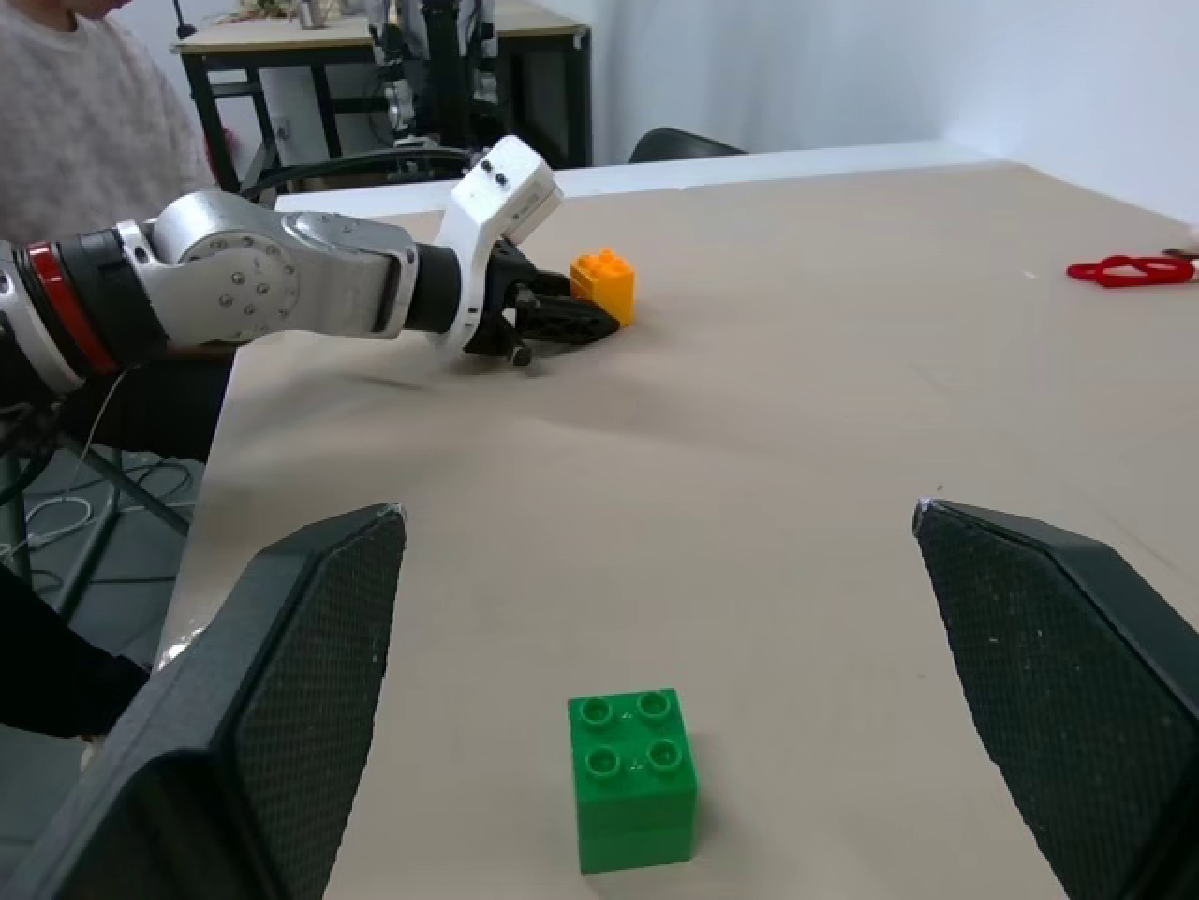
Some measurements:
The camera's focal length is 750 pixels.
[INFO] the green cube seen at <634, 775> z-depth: 18 cm.
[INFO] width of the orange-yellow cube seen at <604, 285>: 4 cm.
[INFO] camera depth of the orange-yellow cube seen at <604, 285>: 46 cm.
